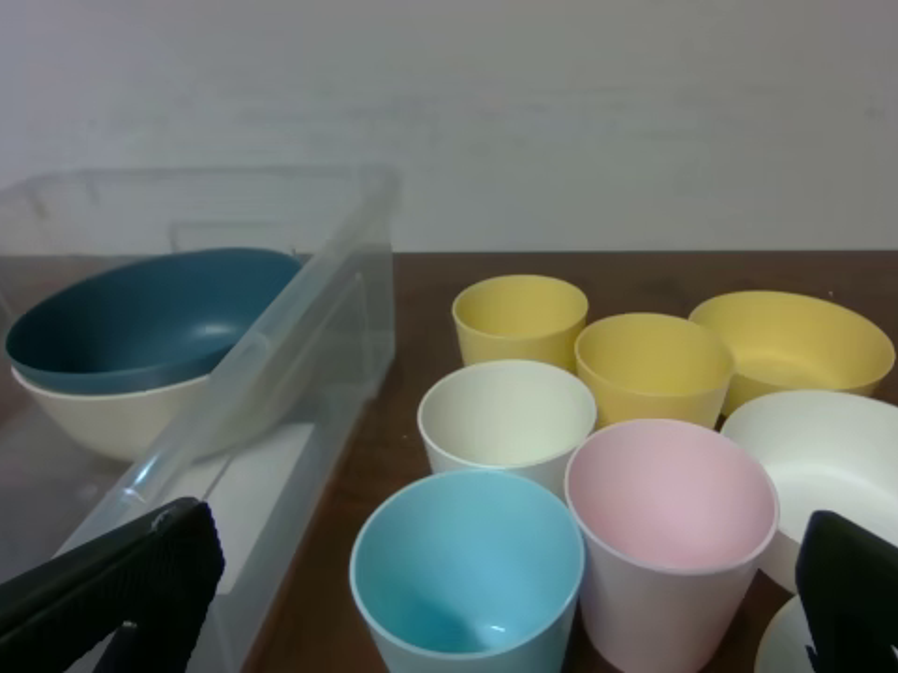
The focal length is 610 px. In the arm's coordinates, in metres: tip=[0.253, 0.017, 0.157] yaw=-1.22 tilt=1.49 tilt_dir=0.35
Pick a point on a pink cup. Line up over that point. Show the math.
Pink cup: pixel (674, 505)
Going straight down, the gripper lands: below the image
Offset right in the image: about 0.065 m
Offset up in the image: about 0.125 m
Image right, in the arm's axes = (cos(yaw), sin(yaw)) = (cos(-1.22), sin(-1.22)) = (0.344, -0.939)
Image up, in the arm's axes = (-sin(yaw), cos(yaw)) = (0.939, 0.344)
Move = offset right * image right + offset up * image up = 0.065 * (0.344, -0.939) + 0.125 * (0.939, 0.344) = (0.140, -0.018) m
New position = tip + move = (0.253, 0.017) + (0.140, -0.018) = (0.393, -0.001) m
Length of the move = sqrt(0.140^2 + (-0.018)^2) = 0.141 m
Lined up before moving (within 0.02 m)? 0.141 >= 0.02, so no
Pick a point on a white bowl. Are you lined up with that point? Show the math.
White bowl: pixel (861, 460)
Going straight down, the gripper lands: below the image
Offset right in the image: about 0.180 m
Offset up in the image: about 0.183 m
Image right, in the arm's axes = (cos(yaw), sin(yaw)) = (cos(-1.22), sin(-1.22)) = (0.344, -0.939)
Image up, in the arm's axes = (-sin(yaw), cos(yaw)) = (0.939, 0.344)
Move = offset right * image right + offset up * image up = 0.180 * (0.344, -0.939) + 0.183 * (0.939, 0.344) = (0.234, -0.106) m
New position = tip + move = (0.253, 0.017) + (0.234, -0.106) = (0.487, -0.089) m
Length of the move = sqrt(0.234^2 + (-0.106)^2) = 0.257 m
Lined up (within 0.02 m)? 0.257 >= 0.02, so no
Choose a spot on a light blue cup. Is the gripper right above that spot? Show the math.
Light blue cup: pixel (470, 543)
Going straight down, the gripper lands: below the image
Offset right in the image: about -0.022 m
Offset up in the image: about 0.106 m
Image right, in the arm's axes = (cos(yaw), sin(yaw)) = (cos(-1.22), sin(-1.22)) = (0.344, -0.939)
Image up, in the arm's axes = (-sin(yaw), cos(yaw)) = (0.939, 0.344)
Move = offset right * image right + offset up * image up = -0.022 * (0.344, -0.939) + 0.106 * (0.939, 0.344) = (0.092, 0.057) m
New position = tip + move = (0.253, 0.017) + (0.092, 0.057) = (0.345, 0.074) m
Length of the move = sqrt(0.092^2 + 0.057^2) = 0.108 m
Lined up (within 0.02 m)? 0.108 >= 0.02, so no
